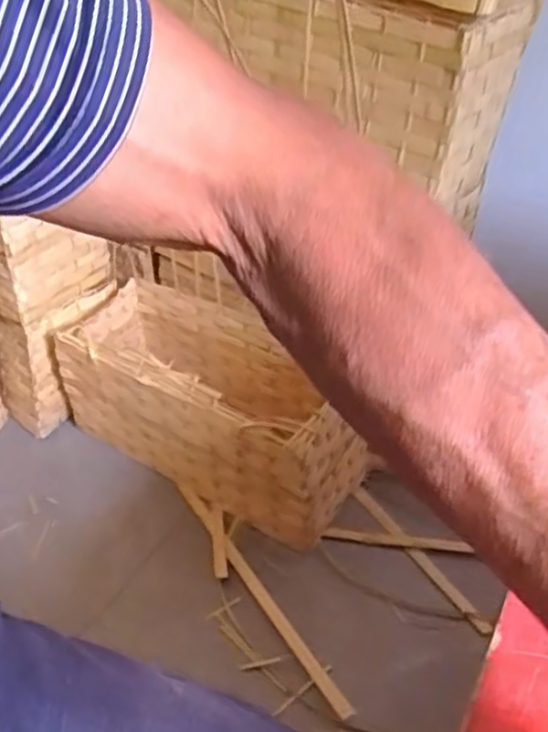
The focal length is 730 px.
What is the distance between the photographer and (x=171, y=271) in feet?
3.739

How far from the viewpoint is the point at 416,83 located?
0.780 m

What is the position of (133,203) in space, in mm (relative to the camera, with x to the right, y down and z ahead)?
(-44, -51, 229)

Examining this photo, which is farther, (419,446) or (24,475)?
(24,475)

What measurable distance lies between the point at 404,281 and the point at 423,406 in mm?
41

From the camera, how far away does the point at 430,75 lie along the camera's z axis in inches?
30.30

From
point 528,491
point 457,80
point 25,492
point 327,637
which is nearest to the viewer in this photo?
point 528,491

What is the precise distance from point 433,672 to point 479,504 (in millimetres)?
724

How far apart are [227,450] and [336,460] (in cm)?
14.1

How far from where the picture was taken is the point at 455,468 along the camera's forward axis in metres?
0.244

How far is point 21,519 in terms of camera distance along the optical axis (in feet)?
3.227

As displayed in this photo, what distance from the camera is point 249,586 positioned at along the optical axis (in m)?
0.931

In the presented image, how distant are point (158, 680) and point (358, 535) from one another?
693mm

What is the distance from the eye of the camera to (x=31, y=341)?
103.1cm

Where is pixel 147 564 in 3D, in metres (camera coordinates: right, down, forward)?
(-0.168, 0.264, 0.945)

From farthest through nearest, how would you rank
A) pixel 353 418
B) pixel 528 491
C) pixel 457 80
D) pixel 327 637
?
pixel 327 637
pixel 457 80
pixel 353 418
pixel 528 491

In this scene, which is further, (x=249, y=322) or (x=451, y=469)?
(x=249, y=322)

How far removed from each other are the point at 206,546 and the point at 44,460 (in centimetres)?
29.4

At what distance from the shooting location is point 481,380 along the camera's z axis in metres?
0.245

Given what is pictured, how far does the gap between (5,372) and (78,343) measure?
18.7 cm

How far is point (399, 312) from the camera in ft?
0.804

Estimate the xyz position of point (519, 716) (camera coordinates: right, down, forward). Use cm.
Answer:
(10.5, 15.2, 31.8)

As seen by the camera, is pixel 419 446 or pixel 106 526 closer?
pixel 419 446
